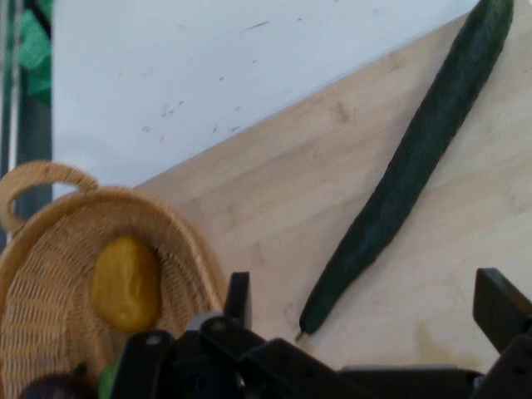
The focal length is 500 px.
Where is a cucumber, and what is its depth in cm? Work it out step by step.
Position in the image: (464, 72)
Opposite edges: (392, 157), (428, 178)
Apparent size = √((428 − 392)² + (178 − 157)²) = 42 px
Physical size ≈ 3.6 cm
Depth = focal length × physical size / apparent size = 500 × 3.6 / 42 = 42.9 cm
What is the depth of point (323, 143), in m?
0.51
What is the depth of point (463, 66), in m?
0.43
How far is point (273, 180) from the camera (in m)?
0.52
